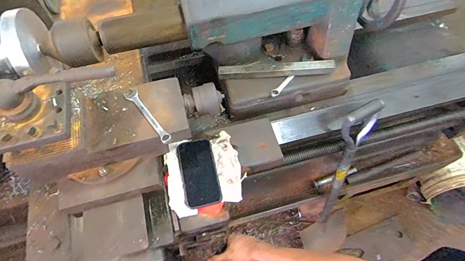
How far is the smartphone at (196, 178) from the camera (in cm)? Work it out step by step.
Edge pixels: (191, 140), (205, 206)
Real size across the view ≈ 16.1 cm
Size in the image = √((205 - 191)² + (206 - 140)²) = 67 px
Focal length ≈ 290 px
Distance from the camera = focal length × real size / size in the image = 290 × 16.1 / 67 = 69.7 cm
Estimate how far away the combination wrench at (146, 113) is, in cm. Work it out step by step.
Edge pixels: (128, 91), (170, 140)
Real size across the view ≈ 13.4 cm
Size in the image = √((170 - 128)² + (140 - 91)²) = 65 px
Distance from the camera = focal length × real size / size in the image = 290 × 13.4 / 65 = 59.8 cm
